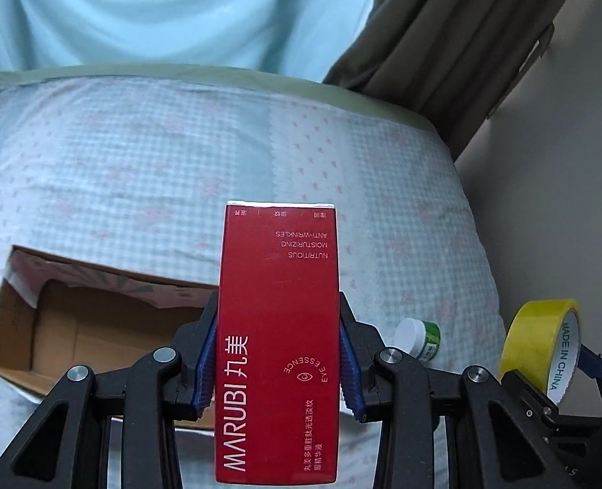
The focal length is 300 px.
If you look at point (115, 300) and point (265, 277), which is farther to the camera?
point (115, 300)

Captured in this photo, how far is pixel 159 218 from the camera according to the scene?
1.417 feet

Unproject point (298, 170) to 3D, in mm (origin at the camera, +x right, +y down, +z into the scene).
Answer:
(-5, -137, 547)

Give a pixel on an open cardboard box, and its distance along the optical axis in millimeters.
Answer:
[94,330], 333 millimeters

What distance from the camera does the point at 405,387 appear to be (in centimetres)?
6.7

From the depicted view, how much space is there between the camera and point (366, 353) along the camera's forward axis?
0.271 ft

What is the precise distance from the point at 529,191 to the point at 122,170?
94.5cm

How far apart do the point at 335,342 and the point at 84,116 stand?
646mm

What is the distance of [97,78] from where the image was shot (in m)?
0.490

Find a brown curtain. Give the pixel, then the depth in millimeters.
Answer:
(463, 14), 479 millimeters

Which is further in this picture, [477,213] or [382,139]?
[477,213]

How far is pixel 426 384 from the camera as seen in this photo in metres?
0.067

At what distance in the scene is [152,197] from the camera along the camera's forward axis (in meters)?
0.440

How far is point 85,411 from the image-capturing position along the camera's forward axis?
5.0cm

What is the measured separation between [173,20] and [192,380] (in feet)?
3.073

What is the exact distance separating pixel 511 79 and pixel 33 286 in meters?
1.136

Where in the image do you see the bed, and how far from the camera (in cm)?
[109,179], 42.6 cm

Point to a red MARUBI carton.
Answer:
(279, 315)

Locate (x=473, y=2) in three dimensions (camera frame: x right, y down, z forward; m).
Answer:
(0.427, -0.557, 0.442)

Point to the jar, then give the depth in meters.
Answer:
(417,337), 0.415 meters

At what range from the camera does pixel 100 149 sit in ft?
1.448

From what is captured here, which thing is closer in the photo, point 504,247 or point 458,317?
point 458,317
